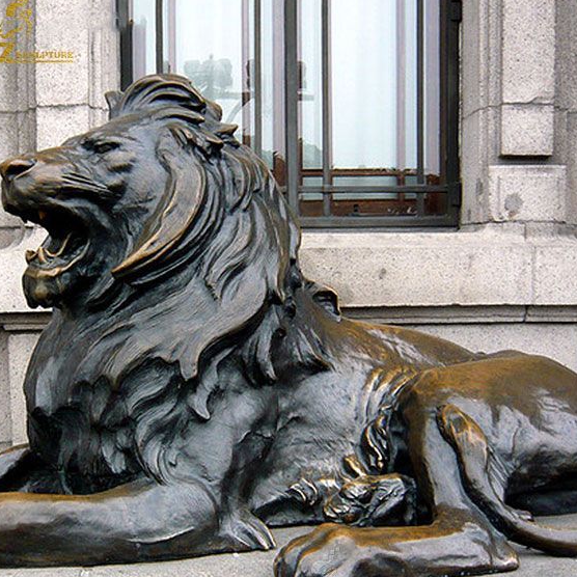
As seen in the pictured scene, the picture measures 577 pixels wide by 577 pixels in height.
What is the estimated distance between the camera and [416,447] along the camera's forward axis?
2920 millimetres

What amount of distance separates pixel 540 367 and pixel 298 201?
78.6 inches

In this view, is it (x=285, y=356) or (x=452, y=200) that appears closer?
(x=285, y=356)

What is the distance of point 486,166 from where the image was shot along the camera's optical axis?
467cm

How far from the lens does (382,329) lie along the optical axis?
3.45 metres

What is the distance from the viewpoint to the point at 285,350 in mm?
3033

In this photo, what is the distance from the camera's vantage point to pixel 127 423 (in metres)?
2.81

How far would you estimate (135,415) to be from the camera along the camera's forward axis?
2.79m

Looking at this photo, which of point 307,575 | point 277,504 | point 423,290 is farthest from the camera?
point 423,290

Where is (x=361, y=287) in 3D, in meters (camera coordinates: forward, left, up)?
(4.48, -0.33, 0.00)

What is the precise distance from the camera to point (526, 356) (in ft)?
11.0

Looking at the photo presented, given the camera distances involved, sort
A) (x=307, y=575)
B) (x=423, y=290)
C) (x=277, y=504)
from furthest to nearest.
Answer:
(x=423, y=290)
(x=277, y=504)
(x=307, y=575)

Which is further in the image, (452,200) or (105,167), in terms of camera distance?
(452,200)

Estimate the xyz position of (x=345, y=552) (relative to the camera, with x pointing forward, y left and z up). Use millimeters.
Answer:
(2553, -146, -683)

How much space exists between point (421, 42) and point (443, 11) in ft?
0.60

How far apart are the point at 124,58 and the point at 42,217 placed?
2.25 m

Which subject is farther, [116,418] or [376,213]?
[376,213]

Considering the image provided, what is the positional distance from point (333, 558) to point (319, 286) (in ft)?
3.55

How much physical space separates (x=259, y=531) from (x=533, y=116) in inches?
103

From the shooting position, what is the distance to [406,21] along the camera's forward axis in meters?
4.98

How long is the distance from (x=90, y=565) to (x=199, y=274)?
0.86 m

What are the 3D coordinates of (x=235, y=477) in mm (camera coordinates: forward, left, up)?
(2854, 154, -547)

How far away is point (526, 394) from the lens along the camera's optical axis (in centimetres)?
307
